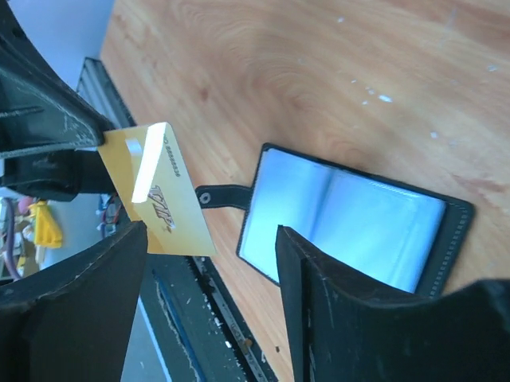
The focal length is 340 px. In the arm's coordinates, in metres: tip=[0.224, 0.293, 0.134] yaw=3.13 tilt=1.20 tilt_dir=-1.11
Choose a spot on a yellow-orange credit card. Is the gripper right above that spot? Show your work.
Yellow-orange credit card: pixel (139, 151)
Going straight down, the gripper lands at: (347, 227)
Offset right in the image ≈ -0.043 m
Offset up in the image ≈ 0.040 m
Image right, in the arm's axes = (cos(yaw), sin(yaw)) = (cos(3.13), sin(3.13)) = (-1.000, 0.012)
Image up, in the arm's axes = (-sin(yaw), cos(yaw)) = (-0.012, -1.000)
Move = offset right × image right + offset up × image up = -0.043 × (-1.000, 0.012) + 0.040 × (-0.012, -1.000) = (0.043, -0.041) m
New position = tip + move = (0.224, 0.293) + (0.043, -0.041) = (0.267, 0.252) m
Length of the move = √(0.043² + (-0.041)²) = 0.059 m
Lined up (within 0.02 m)? 0.059 ≥ 0.02, so no
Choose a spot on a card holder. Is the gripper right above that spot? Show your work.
Card holder: pixel (225, 195)
Going straight down, the gripper lands at: (347, 227)
Offset right in the image ≈ -0.110 m
Offset up in the image ≈ 0.028 m
Image right, in the arm's axes = (cos(yaw), sin(yaw)) = (cos(3.13), sin(3.13)) = (-1.000, 0.012)
Image up, in the arm's axes = (-sin(yaw), cos(yaw)) = (-0.012, -1.000)
Move = offset right × image right + offset up × image up = -0.110 × (-1.000, 0.012) + 0.028 × (-0.012, -1.000) = (0.110, -0.029) m
New position = tip + move = (0.224, 0.293) + (0.110, -0.029) = (0.334, 0.264) m
Length of the move = √(0.110² + (-0.029)²) = 0.114 m
Lined up (within 0.02 m)? 0.114 ≥ 0.02, so no
